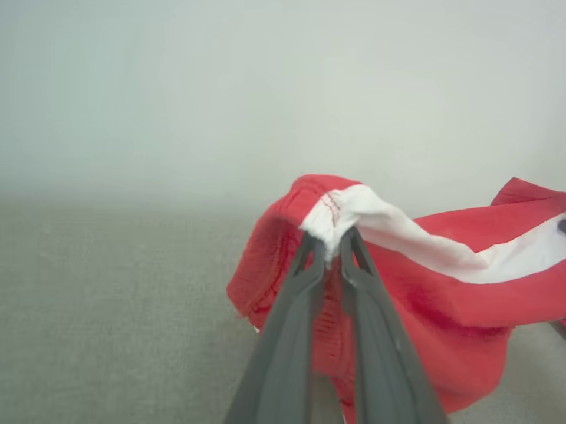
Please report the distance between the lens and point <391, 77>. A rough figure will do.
44 cm

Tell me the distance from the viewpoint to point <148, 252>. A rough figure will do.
28 cm

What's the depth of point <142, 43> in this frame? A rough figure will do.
37 cm

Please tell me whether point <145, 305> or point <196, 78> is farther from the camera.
point <196, 78>

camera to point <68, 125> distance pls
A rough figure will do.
42 cm

